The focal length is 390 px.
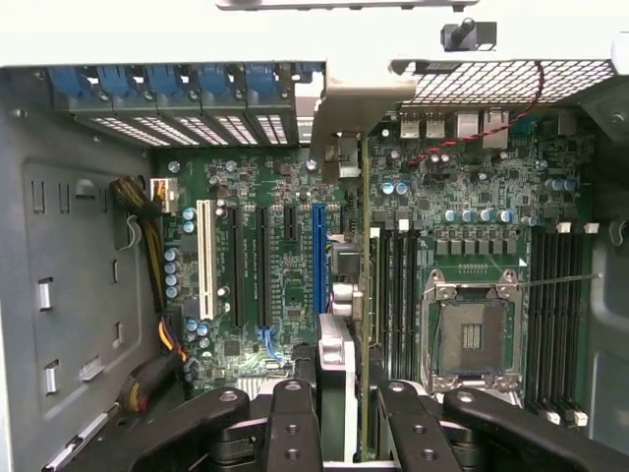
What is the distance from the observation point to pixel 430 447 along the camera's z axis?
0.254 feet

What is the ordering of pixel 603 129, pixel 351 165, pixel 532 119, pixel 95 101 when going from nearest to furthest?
pixel 351 165 → pixel 95 101 → pixel 603 129 → pixel 532 119

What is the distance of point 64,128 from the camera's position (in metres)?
0.18

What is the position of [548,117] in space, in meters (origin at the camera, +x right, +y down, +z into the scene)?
(0.165, -0.087, 0.269)

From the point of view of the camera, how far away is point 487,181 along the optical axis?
285mm

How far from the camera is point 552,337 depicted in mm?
293

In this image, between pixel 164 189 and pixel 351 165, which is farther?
pixel 164 189

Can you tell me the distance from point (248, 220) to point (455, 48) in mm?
188

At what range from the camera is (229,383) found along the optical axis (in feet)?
0.96

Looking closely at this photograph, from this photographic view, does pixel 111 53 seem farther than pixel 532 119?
No

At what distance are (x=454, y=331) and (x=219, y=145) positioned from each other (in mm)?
220

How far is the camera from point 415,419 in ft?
0.29

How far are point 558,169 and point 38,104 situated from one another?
1.063 feet

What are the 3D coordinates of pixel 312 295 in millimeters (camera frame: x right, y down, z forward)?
(-1, 41, 290)

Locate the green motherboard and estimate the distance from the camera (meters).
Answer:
(286,296), 0.290 meters

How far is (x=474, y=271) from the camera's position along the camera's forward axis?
0.951 feet

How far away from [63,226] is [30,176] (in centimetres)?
3.0

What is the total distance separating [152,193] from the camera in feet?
0.84

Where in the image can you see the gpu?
(364, 256)
